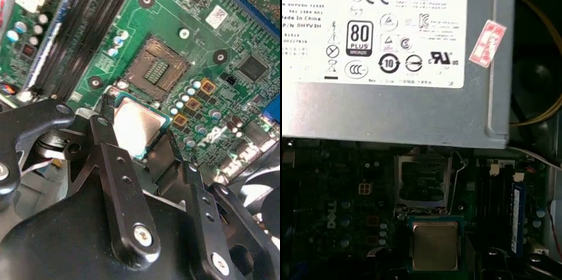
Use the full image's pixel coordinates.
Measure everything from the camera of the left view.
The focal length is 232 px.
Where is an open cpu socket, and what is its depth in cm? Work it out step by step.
Location: (157, 65)
Edge pixels: (142, 90), (171, 50)
Span in pixels = √((171 − 142)² + (90 − 50)²) = 49 px
Physical span ≈ 4.0 cm
Distance from the camera = focal length × physical span ÷ span in pixels = 232 × 4.0 ÷ 49 = 18.9 cm
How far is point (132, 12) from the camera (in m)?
0.172
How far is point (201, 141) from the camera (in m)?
0.229
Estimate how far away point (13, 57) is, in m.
0.190
